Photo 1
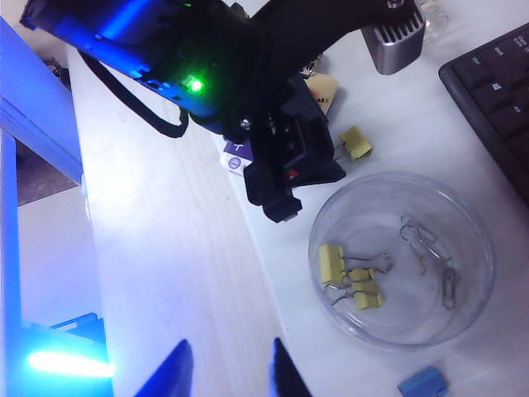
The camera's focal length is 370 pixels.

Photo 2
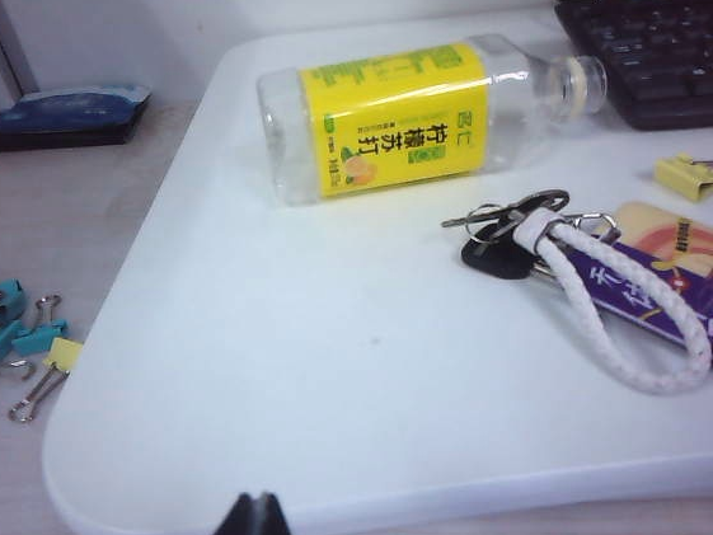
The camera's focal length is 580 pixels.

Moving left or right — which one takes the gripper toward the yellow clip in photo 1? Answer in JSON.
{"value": "right"}
